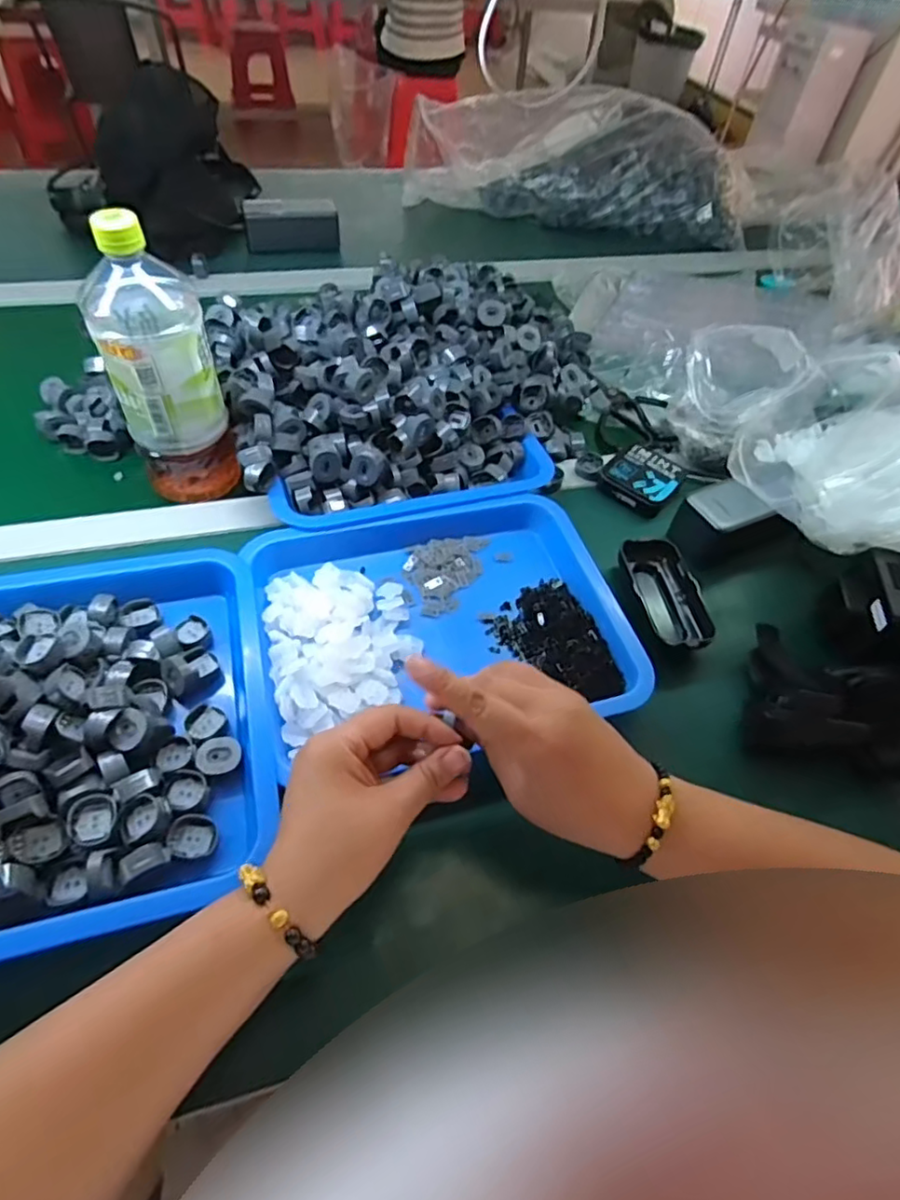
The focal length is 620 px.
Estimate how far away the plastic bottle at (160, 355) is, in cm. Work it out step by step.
Edges: (101, 209), (217, 498)
Real size ≈ 25.3 cm
Size in pixels = √((217 − 101)² + (498 − 209)²) = 311 px
Distance = focal length × real size / size in pixels = 620 × 25.3 / 311 = 50.4 cm
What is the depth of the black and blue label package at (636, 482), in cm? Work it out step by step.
Edges: (610, 459), (673, 498)
Real size ≈ 7.4 cm
Size in pixels = √((673 − 610)² + (498 − 459)²) = 74 px
Distance = focal length × real size / size in pixels = 620 × 7.4 / 74 = 62.0 cm
